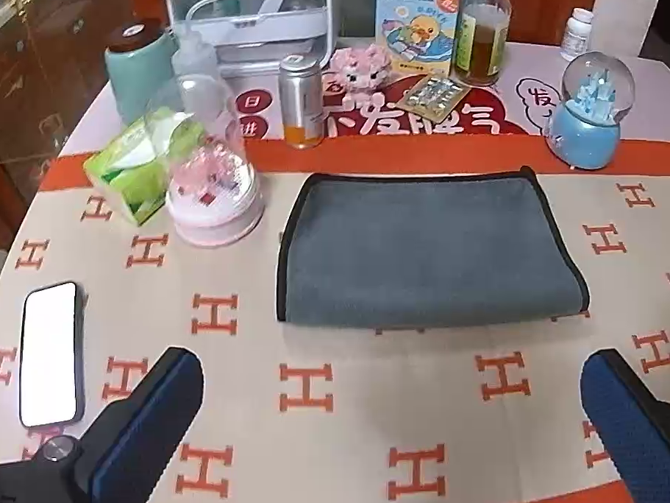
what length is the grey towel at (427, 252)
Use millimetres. Looks like 297 mm.
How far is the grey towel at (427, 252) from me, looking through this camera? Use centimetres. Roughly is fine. I'd estimate 45 cm.
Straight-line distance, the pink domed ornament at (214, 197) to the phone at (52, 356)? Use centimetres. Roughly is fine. About 24 cm, straight-line.
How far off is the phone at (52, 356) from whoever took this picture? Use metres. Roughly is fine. About 0.35 m from the camera.
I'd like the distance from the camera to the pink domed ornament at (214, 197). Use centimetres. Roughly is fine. 44 cm or so.
